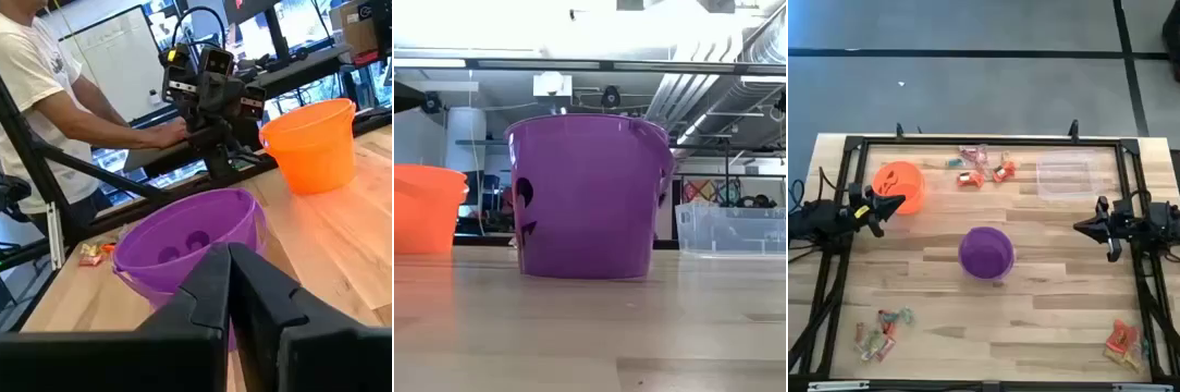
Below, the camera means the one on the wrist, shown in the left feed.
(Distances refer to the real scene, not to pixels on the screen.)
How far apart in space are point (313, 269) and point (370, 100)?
315.0 centimetres

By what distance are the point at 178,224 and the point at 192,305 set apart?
34.7 centimetres

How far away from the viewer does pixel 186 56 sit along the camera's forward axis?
62.3 centimetres

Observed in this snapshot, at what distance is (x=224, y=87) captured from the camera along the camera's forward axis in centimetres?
53.3

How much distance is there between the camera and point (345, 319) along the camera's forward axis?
0.205ft

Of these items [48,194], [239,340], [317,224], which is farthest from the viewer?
[48,194]

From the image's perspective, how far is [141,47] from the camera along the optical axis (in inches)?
127.95

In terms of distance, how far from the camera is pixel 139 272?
11.46 inches

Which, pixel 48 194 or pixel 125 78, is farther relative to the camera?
pixel 125 78

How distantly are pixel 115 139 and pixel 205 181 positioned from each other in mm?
277

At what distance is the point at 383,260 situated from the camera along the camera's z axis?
0.359 m

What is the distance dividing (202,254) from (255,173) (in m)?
0.500

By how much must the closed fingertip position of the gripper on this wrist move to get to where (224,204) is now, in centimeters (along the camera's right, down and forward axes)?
(2.0, -1.0, 28.4)

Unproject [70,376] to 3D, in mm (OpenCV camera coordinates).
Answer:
(-13, 19, 36)

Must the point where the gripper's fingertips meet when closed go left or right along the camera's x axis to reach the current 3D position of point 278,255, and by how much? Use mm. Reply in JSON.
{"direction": "right", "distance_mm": 92}

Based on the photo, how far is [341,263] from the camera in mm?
384

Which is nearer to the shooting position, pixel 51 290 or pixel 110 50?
pixel 51 290

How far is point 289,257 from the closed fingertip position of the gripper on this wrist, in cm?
34.3

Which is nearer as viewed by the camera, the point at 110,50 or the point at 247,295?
the point at 247,295

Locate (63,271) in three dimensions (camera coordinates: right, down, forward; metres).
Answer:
(-0.252, 0.144, 0.679)

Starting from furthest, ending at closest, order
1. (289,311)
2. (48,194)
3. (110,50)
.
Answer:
(110,50) > (48,194) > (289,311)

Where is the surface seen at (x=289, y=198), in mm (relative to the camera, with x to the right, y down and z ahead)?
(155, 4, 587)

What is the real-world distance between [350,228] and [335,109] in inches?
9.50

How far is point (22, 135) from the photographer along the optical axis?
2.326ft

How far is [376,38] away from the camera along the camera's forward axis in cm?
213.2

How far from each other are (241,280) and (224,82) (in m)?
0.488

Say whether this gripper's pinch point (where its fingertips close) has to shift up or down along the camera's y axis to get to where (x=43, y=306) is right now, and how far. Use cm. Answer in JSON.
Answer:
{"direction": "down", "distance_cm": 15.9}
